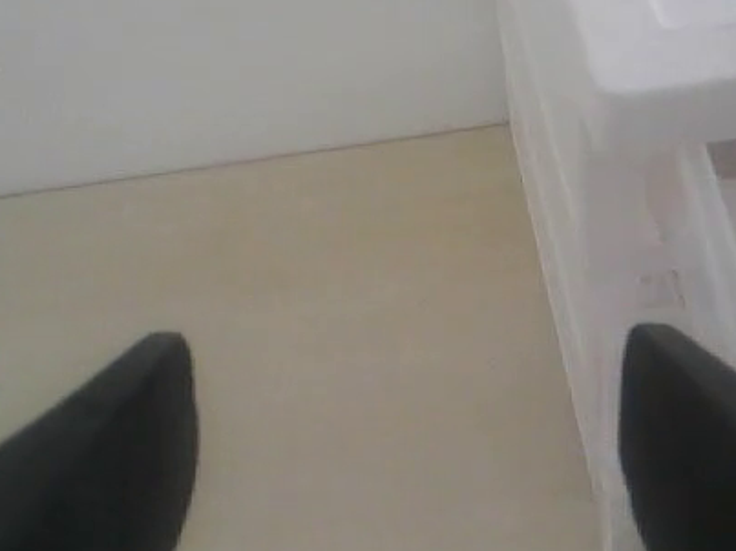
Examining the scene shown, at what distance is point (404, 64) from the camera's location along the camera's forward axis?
50.6 centimetres

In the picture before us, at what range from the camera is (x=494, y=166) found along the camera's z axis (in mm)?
528

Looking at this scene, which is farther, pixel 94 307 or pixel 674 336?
pixel 94 307

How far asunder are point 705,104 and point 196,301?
1.166ft

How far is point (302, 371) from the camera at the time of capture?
0.461 m

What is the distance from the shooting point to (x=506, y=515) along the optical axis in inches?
15.52

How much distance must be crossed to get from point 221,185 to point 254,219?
4.1 cm

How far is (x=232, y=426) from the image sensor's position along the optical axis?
0.449 m

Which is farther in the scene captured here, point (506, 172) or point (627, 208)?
point (506, 172)

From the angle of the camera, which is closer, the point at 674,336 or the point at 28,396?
the point at 674,336

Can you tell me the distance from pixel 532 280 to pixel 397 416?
10.3 centimetres

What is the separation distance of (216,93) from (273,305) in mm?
130

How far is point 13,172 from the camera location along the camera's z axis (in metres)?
0.568

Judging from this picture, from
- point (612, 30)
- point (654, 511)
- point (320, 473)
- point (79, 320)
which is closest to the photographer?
point (654, 511)

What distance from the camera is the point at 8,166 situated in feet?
1.849

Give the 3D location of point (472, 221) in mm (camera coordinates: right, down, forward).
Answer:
(59, -30, 503)

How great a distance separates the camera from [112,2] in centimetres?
47.1

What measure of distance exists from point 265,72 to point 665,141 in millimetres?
344

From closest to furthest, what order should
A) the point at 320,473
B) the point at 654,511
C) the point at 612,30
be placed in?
the point at 654,511 → the point at 612,30 → the point at 320,473

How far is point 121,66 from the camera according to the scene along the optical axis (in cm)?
50.4

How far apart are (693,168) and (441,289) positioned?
0.907ft

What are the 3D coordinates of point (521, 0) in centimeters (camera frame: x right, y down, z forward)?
(5.8, -10.4, 33.1)

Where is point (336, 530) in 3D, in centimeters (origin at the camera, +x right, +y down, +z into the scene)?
(-1.3, 10.9, 40.5)
